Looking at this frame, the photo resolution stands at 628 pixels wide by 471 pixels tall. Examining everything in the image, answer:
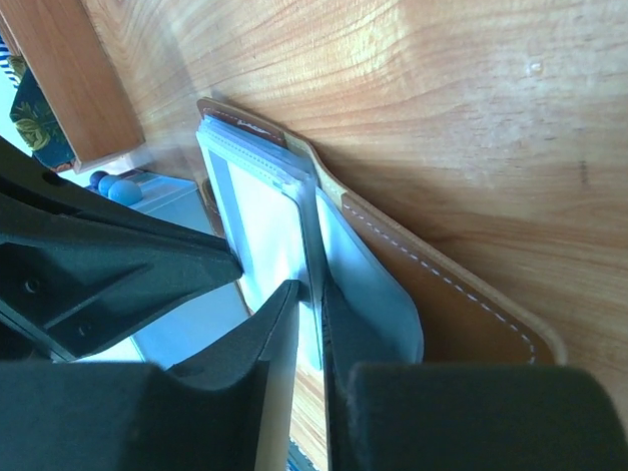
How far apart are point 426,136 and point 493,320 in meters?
0.040

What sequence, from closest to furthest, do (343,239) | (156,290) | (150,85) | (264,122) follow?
(343,239) < (264,122) < (156,290) < (150,85)

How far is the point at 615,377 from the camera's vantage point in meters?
0.076

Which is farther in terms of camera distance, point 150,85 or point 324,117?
point 150,85

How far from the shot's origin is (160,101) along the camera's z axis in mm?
248

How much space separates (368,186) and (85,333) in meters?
0.145

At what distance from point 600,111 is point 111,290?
175mm

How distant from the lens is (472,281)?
0.089m

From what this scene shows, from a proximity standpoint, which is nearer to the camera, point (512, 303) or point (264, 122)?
point (512, 303)

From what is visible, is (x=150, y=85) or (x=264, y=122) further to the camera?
(x=150, y=85)

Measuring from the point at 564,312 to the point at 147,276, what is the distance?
15.3cm

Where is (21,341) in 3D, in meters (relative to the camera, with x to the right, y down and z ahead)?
(-0.120, 0.044, 0.179)

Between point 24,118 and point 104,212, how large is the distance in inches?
7.20

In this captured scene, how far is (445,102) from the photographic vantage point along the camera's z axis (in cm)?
8.1

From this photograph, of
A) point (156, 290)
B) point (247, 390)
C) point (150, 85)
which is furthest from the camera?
point (150, 85)

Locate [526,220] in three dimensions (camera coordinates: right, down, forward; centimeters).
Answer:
(3.9, -0.3, 7.7)

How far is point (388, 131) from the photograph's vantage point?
9.8 centimetres

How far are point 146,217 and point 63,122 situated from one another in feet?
0.578

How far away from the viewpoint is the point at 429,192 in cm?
9.6

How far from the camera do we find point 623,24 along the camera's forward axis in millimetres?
53

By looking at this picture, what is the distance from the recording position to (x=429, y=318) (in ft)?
0.327

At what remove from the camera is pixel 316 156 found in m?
0.123

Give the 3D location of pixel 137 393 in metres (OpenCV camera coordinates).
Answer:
(-0.013, 0.012, 0.033)
